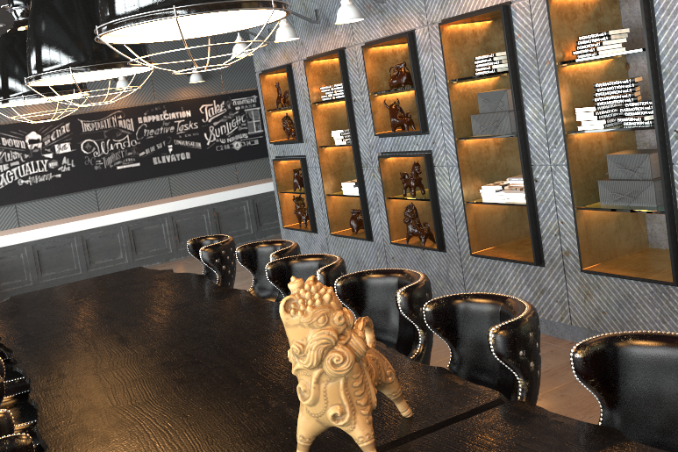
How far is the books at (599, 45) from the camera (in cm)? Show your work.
Endpoints: (576, 48), (627, 41)
True size ≈ 32.1 cm
Size in pixels = √((627 − 576)² + (48 − 41)²) = 51 px
Focal length ≈ 780 px
Distance = focal length × true size ÷ size in pixels = 780 × 32.1 ÷ 51 = 490.9 cm
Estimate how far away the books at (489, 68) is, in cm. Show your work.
Endpoints: (475, 70), (508, 66)
True size ≈ 24.4 cm
Size in pixels = √((508 − 475)² + (70 − 66)²) = 33 px
Distance = focal length × true size ÷ size in pixels = 780 × 24.4 ÷ 33 = 576.7 cm
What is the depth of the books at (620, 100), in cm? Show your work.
Endpoints: (594, 102), (641, 97)
True size ≈ 28.8 cm
Size in pixels = √((641 − 594)² + (102 − 97)²) = 47 px
Distance = focal length × true size ÷ size in pixels = 780 × 28.8 ÷ 47 = 478.0 cm
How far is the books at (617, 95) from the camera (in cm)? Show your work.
Endpoints: (594, 98), (641, 94)
True size ≈ 29.2 cm
Size in pixels = √((641 − 594)² + (98 − 94)²) = 47 px
Distance = focal length × true size ÷ size in pixels = 780 × 29.2 ÷ 47 = 484.6 cm
